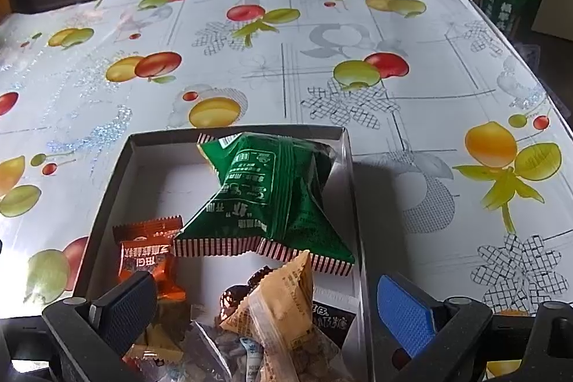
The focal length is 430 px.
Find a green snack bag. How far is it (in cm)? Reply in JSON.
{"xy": [267, 210], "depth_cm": 26.7}
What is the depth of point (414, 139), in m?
0.39
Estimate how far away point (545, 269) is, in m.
0.28
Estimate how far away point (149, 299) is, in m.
0.12
